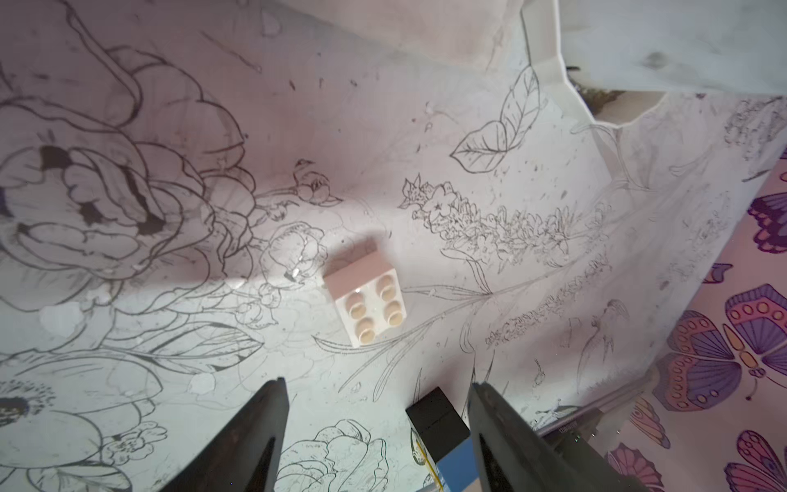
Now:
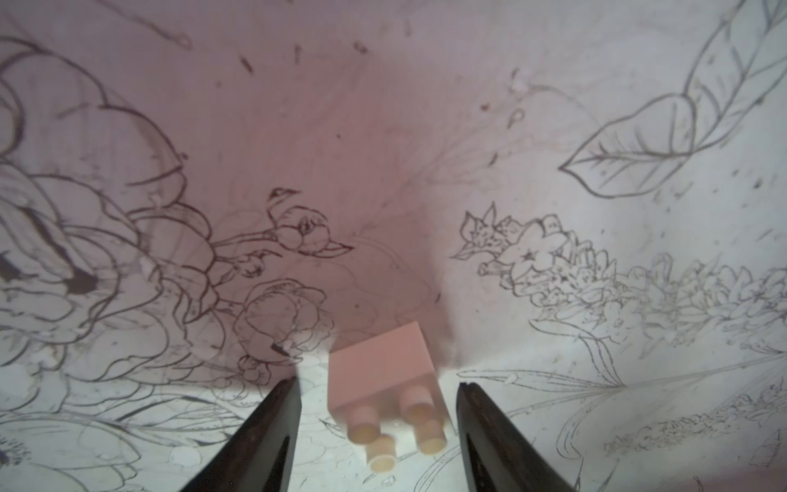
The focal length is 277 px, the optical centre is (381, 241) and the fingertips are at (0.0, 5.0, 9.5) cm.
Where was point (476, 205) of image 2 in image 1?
[410, 175]
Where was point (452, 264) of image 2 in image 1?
[398, 212]
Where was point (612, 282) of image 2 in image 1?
[479, 223]
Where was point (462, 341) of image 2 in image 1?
[404, 265]
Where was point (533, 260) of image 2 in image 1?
[440, 209]
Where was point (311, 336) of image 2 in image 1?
[312, 265]
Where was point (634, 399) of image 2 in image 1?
[498, 303]
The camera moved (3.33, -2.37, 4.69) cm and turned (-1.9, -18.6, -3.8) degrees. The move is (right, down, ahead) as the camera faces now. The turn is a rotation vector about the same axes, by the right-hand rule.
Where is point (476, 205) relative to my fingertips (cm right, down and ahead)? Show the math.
Same point in image 1: (410, 175)
Lens distortion: small, but non-square pixels can throw off triangulation
Depth by eye ≈ 7.9 cm
Right of the camera = (x − centre x) × depth / focal length = (476 − 381) × 7.9 / 277 = 2.7 cm
Down from the camera = (y − centre y) × depth / focal length = (205 − 241) × 7.9 / 277 = -1.0 cm
From the fingertips = (right, down, depth) − fingertips = (2.7, -1.0, 7.9) − (0.0, 5.0, 9.5) = (2.7, -6.0, -1.6) cm
If I closed now, would that point be between the fingertips? no
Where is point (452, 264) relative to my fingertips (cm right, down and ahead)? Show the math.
Same point in image 1: (398, 212)
Lens distortion: small, but non-square pixels can throw off triangulation
Depth by eye ≈ 8.6 cm
Right of the camera = (x − centre x) × depth / focal length = (452 − 381) × 8.6 / 277 = 2.2 cm
Down from the camera = (y − centre y) × depth / focal length = (264 − 241) × 8.6 / 277 = 0.7 cm
From the fingertips = (right, down, depth) − fingertips = (2.2, 0.7, 8.6) − (0.0, 5.0, 9.5) = (2.2, -4.3, -0.9) cm
If I closed now, would that point be between the fingertips? no
